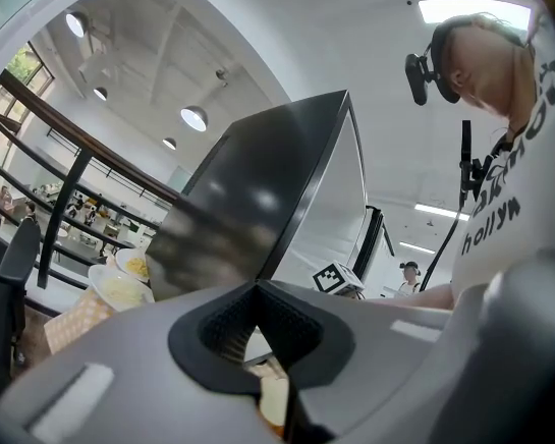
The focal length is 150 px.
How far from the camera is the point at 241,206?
0.190m

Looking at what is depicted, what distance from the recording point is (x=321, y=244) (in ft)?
1.686

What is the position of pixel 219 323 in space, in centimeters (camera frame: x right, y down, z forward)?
(-2.8, 5.2, 6.8)

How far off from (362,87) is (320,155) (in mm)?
2861

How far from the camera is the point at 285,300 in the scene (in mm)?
84

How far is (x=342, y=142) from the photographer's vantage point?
10.35 inches

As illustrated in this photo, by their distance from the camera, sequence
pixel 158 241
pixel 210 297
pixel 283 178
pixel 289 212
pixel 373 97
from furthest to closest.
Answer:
1. pixel 373 97
2. pixel 158 241
3. pixel 283 178
4. pixel 289 212
5. pixel 210 297

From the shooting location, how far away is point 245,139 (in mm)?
278

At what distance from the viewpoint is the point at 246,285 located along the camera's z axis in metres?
0.101

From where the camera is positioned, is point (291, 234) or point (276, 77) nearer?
point (291, 234)

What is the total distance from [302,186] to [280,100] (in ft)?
4.672

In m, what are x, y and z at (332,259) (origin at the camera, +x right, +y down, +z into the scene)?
(0.174, 0.119, 0.478)

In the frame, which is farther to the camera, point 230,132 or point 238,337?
point 230,132

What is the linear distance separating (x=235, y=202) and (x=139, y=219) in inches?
31.86

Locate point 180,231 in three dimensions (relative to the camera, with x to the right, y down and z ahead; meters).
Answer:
(-0.176, 0.021, 0.249)

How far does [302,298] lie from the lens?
0.085 metres

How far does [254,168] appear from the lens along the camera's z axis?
21.4 cm

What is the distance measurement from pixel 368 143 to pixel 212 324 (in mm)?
3582

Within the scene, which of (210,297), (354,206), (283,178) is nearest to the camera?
(210,297)

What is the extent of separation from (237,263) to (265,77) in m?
1.447

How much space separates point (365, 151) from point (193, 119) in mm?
3329

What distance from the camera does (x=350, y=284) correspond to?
264mm
